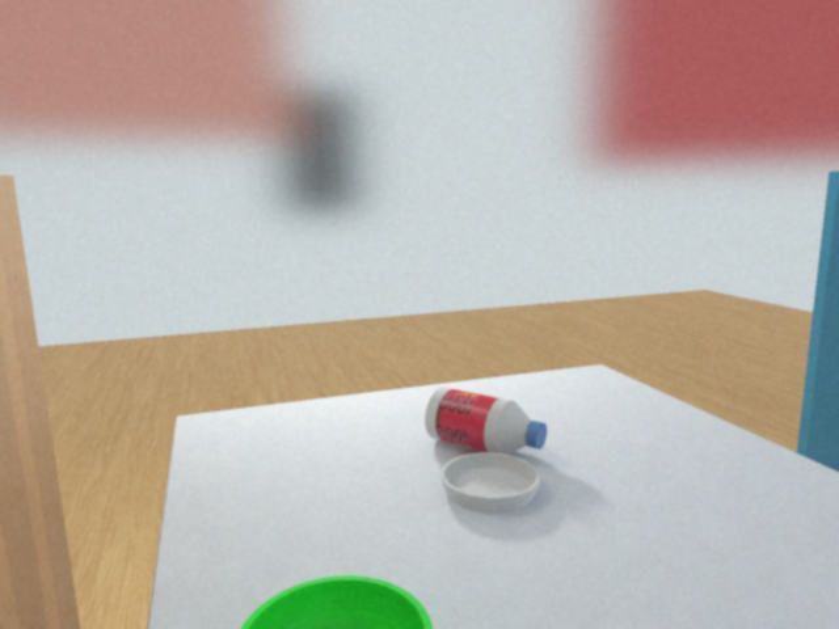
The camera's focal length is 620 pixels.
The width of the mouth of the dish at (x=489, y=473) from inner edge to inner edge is 9.2 cm.
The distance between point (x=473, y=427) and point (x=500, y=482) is 7.8 cm.
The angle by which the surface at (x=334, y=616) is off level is 68°.
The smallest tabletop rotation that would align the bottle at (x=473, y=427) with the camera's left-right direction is 35°.
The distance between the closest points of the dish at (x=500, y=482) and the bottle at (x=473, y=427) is 1.2 cm.
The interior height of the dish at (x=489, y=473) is 1.4 cm.
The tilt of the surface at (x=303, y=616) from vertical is 16°.
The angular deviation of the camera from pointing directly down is 78°.
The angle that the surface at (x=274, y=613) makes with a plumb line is 5°.
